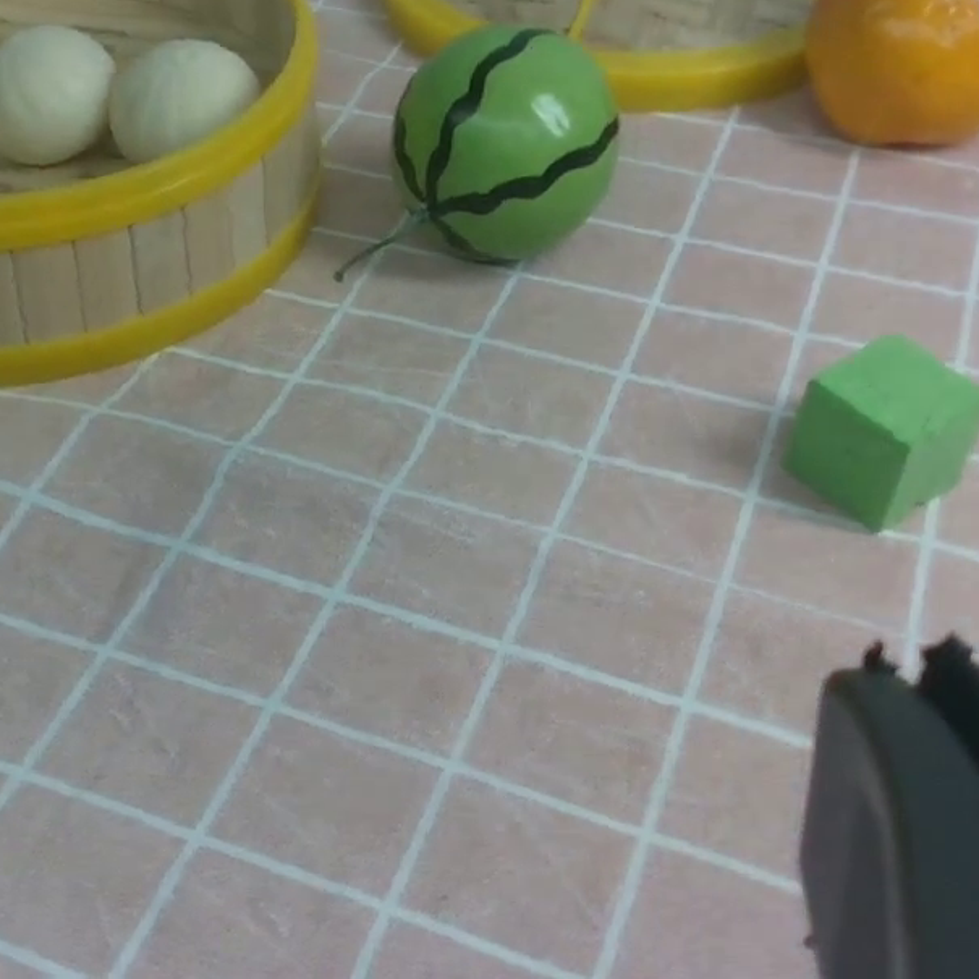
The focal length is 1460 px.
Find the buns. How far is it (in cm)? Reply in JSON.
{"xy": [41, 93], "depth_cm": 49.1}
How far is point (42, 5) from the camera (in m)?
0.583
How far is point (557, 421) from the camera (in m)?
0.447
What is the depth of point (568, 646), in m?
0.384
